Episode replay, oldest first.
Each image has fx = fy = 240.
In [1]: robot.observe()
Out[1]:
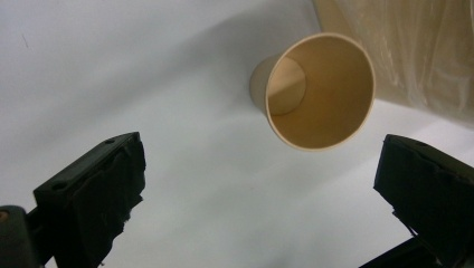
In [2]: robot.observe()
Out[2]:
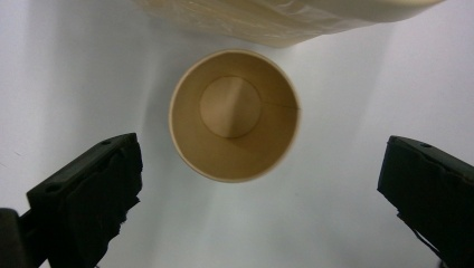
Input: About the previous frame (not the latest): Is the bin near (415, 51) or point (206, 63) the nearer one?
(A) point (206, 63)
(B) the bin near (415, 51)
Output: B
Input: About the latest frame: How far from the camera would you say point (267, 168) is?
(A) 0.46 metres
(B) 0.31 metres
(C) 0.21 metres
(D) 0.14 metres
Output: D
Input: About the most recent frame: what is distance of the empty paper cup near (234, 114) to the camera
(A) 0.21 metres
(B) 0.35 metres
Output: A
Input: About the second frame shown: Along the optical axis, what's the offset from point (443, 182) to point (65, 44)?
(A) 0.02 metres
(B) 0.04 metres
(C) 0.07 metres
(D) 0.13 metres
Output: D
